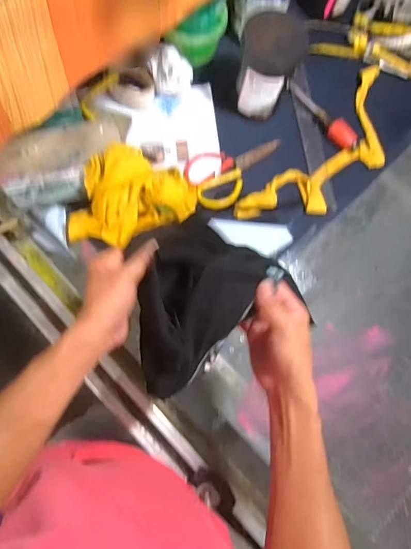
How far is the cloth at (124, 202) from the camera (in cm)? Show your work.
Edge pixels: (71, 212), (194, 211)
Real size: about 20.3 cm
Size in pixels = sqrt((194 - 71)^2 + (212 - 211)^2) = 123 px
Focal length: about 400 px
Depth = focal length * real size / size in pixels = 400 * 20.3 / 123 = 66.0 cm
